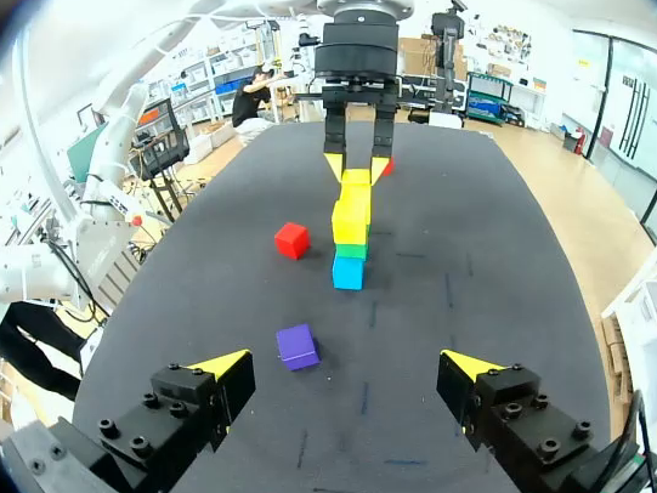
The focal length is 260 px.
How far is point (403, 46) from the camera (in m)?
2.571
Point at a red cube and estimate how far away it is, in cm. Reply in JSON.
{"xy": [292, 239], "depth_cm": 29.8}
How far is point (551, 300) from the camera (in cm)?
24.8
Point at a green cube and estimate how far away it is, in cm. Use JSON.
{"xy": [356, 251], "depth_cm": 25.9}
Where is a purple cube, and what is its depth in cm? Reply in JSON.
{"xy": [294, 340], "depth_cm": 21.2}
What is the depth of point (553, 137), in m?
2.908
